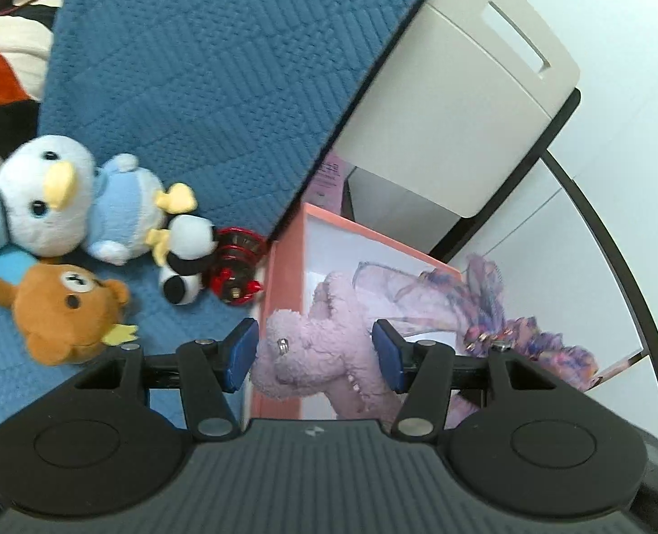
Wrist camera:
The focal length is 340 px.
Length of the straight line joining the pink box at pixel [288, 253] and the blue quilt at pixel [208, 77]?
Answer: approx. 9.4 inches
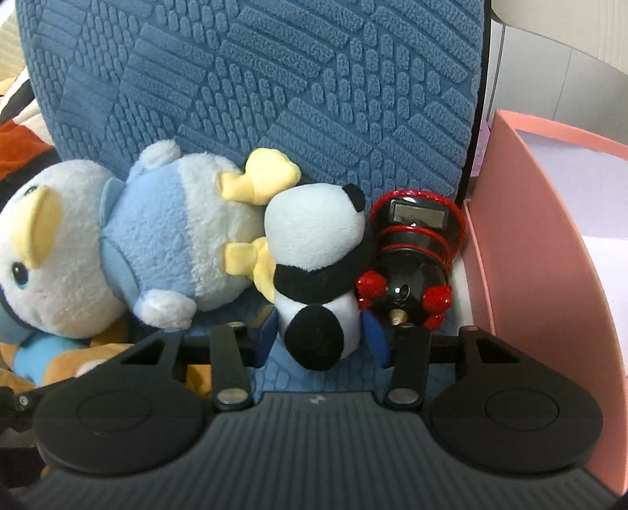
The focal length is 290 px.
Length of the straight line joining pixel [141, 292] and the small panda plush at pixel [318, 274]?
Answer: approx. 4.0 inches
